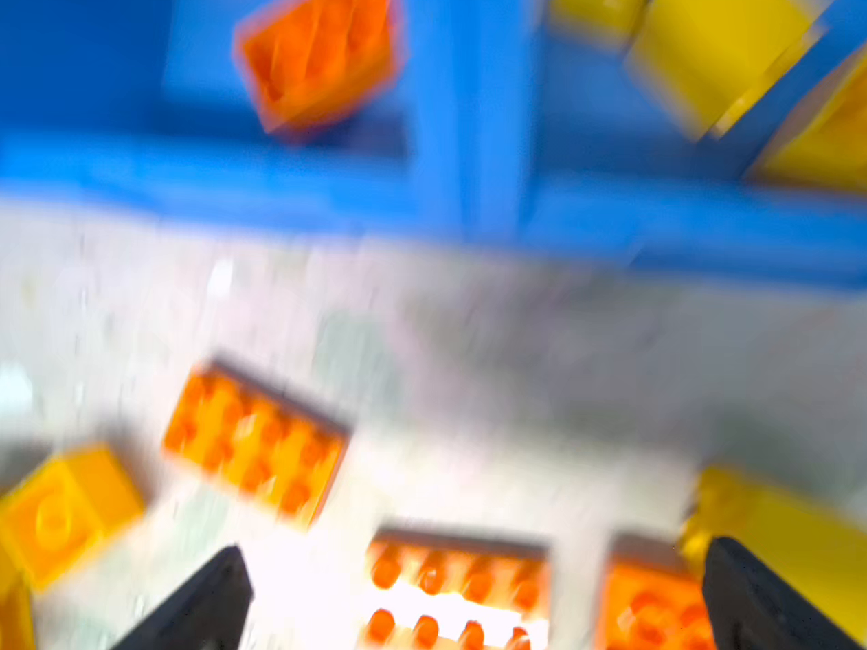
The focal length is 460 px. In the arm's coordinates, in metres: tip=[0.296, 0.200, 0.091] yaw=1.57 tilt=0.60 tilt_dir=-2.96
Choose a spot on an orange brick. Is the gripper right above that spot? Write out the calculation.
Orange brick: pixel (320, 45)
Where the gripper would land: (492, 468)
Offset right in the picture ≈ -0.059 m
Offset up in the picture ≈ 0.139 m
Picture right, in the arm's axes = (cos(yaw), sin(yaw)) = (cos(1.57), sin(1.57)) = (0.001, 1.000)
Picture up, in the arm's axes = (-sin(yaw), cos(yaw)) = (-1.000, 0.001)
Move = offset right × picture right + offset up × picture up = -0.059 × (0.001, 1.000) + 0.139 × (-1.000, 0.001) = (-0.139, -0.059) m
Goal = tip + move = (0.296, 0.200) + (-0.139, -0.059) = (0.157, 0.141) m
Distance to move = √((-0.139)² + (-0.059)²) = 0.151 m
Lined up (within 0.02 m)? 0.151 ≥ 0.02, so no
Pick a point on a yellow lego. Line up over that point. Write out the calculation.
Yellow lego: pixel (728, 28)
Where the gripper would land: (492, 468)
Offset right in the picture ≈ 0.075 m
Offset up in the picture ≈ 0.133 m
Picture right, in the arm's axes = (cos(yaw), sin(yaw)) = (cos(1.57), sin(1.57)) = (0.001, 1.000)
Picture up, in the arm's axes = (-sin(yaw), cos(yaw)) = (-1.000, 0.001)
Move = offset right × picture right + offset up × picture up = 0.075 × (0.001, 1.000) + 0.133 × (-1.000, 0.001) = (-0.133, 0.075) m
Goal = tip + move = (0.296, 0.200) + (-0.133, 0.075) = (0.163, 0.275) m
Distance to move = √((-0.133)² + 0.075²) = 0.153 m
Already lined up (within 0.02 m)? 0.153 ≥ 0.02, so no
